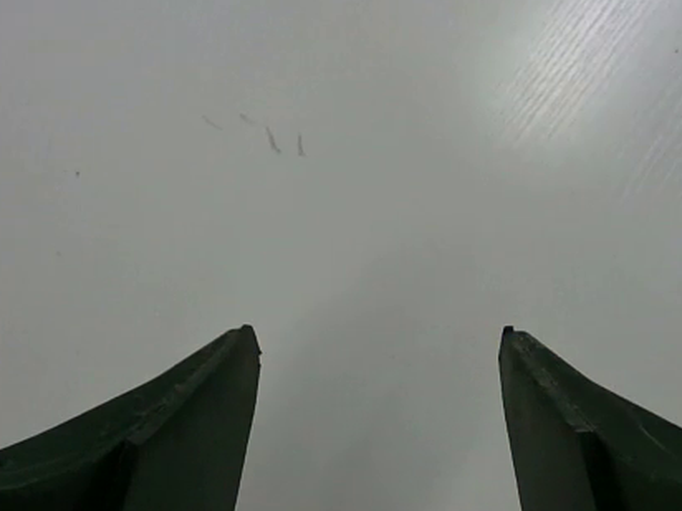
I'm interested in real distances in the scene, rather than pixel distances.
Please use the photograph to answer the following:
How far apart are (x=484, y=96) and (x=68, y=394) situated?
324 millimetres

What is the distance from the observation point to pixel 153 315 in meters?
0.420

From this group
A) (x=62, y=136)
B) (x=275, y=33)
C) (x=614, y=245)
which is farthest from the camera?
(x=62, y=136)

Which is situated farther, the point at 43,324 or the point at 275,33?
the point at 43,324

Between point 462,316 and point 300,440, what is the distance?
129 millimetres

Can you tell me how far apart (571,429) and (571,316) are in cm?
29.9

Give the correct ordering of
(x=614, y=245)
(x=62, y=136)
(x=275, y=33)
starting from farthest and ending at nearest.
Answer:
(x=62, y=136) → (x=275, y=33) → (x=614, y=245)

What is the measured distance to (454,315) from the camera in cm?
38.0

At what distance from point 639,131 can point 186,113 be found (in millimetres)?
264

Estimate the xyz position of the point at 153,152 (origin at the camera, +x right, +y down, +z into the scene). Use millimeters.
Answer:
(-113, -62, 408)

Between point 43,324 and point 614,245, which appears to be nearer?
point 614,245

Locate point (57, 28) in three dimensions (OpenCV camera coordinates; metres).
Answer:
(-0.171, -0.138, 0.412)

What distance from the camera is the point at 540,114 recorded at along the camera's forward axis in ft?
1.172

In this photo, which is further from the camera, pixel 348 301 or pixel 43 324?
pixel 43 324

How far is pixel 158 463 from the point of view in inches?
3.69

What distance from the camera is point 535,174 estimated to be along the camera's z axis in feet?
1.185

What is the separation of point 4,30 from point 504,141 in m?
0.313

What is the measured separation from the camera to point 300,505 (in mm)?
414

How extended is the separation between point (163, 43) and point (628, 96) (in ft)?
0.894

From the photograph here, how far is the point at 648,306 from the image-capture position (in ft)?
1.167

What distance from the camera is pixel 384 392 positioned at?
39.4 cm

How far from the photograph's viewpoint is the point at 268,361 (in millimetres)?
408

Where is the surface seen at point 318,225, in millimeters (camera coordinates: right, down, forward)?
(-13, -18, 392)
